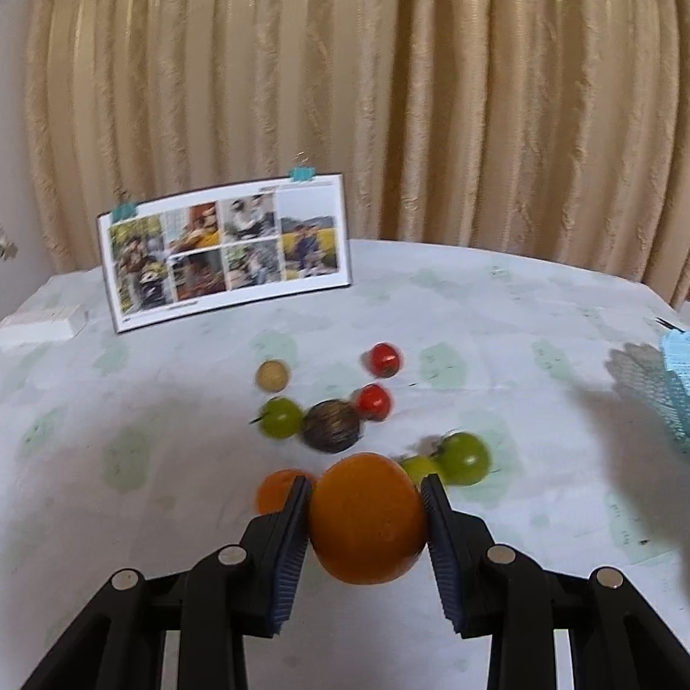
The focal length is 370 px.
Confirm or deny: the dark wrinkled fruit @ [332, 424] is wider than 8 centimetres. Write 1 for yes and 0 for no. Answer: 0
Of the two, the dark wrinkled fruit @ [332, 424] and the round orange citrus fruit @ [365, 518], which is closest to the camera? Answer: the round orange citrus fruit
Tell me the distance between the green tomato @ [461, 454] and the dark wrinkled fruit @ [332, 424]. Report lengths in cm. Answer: approximately 8.5 centimetres
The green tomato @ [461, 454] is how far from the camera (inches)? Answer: approximately 8.5 inches
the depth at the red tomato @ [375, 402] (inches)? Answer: approximately 10.4 inches
